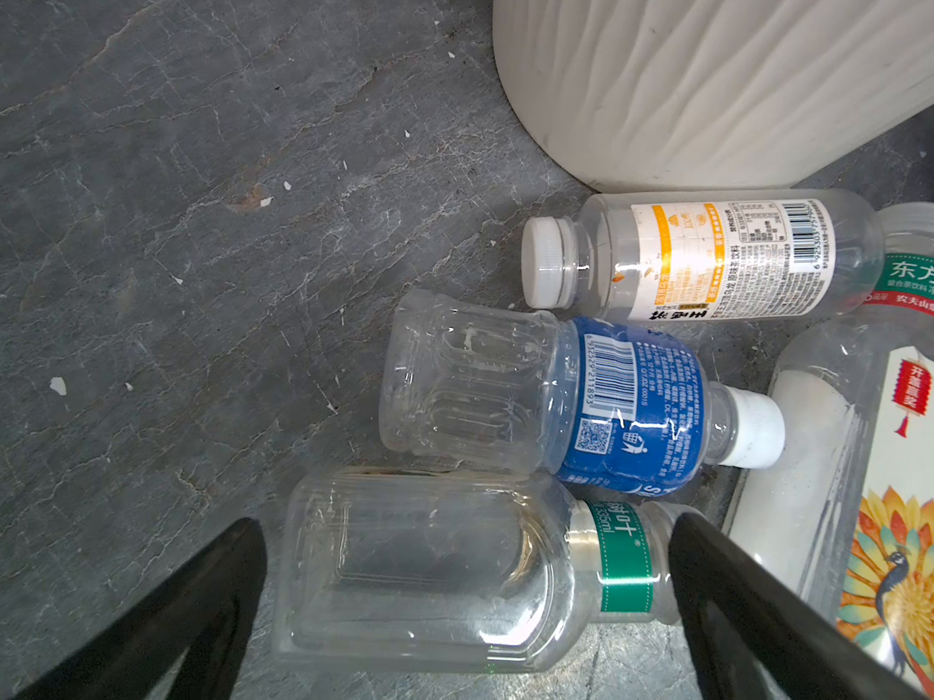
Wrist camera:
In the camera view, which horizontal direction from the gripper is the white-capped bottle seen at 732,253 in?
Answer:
Right.
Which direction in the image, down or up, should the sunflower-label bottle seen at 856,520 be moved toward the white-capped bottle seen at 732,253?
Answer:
Up.
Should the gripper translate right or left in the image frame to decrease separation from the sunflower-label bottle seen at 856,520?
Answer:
Right.
